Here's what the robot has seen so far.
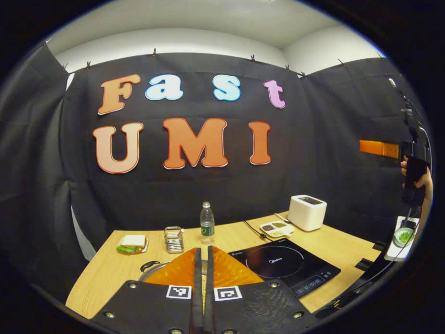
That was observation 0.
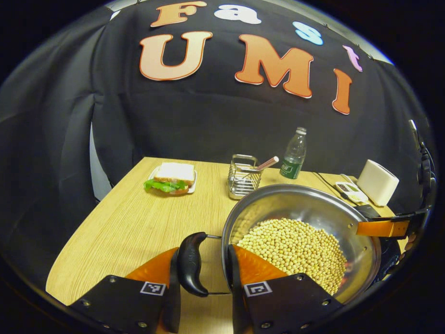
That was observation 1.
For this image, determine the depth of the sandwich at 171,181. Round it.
37 cm
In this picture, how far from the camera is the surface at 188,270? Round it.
8 cm
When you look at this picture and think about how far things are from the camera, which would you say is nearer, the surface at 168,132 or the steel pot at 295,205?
The steel pot at 295,205
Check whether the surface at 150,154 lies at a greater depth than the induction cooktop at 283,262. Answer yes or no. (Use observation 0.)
Yes
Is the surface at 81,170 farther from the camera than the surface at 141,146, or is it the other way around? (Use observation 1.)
The surface at 141,146
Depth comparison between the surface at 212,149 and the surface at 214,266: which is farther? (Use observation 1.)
The surface at 212,149
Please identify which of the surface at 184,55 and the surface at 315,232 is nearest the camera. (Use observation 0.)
The surface at 315,232
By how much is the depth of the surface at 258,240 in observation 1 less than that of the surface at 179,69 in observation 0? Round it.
60 cm
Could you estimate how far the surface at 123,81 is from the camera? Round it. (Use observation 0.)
68 cm
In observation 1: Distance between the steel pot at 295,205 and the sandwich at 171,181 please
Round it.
29 cm
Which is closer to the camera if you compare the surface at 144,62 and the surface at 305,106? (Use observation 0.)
The surface at 144,62
